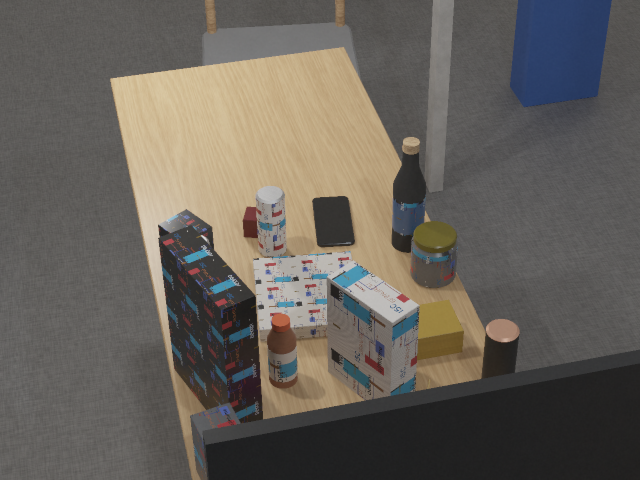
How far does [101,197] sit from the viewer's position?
12.639 feet

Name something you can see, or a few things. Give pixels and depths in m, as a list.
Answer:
- box [371, 334]: 1.952 m
- bottle [282, 353]: 2.031 m

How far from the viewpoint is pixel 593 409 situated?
1409 mm

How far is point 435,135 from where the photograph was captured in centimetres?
371.1

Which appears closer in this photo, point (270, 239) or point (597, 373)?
point (597, 373)

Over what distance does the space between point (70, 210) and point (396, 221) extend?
1737 millimetres

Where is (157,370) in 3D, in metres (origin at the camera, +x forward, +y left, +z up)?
(3.271, 0.423, -0.340)

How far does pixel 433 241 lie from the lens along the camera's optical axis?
2.221m

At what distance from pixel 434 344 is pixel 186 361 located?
0.416m

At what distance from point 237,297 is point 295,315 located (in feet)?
1.181

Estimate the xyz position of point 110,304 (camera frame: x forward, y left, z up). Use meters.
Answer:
(3.472, 0.579, -0.178)

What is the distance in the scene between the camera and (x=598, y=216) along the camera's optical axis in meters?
3.746

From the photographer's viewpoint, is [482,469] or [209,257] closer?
[482,469]

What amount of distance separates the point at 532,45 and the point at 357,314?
7.586 feet

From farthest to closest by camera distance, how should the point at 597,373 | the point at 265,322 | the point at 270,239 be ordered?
the point at 270,239 → the point at 265,322 → the point at 597,373

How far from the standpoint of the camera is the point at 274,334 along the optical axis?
2021 mm

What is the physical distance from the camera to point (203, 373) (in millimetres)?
1989

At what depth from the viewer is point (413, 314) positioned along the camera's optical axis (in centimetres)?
192.2
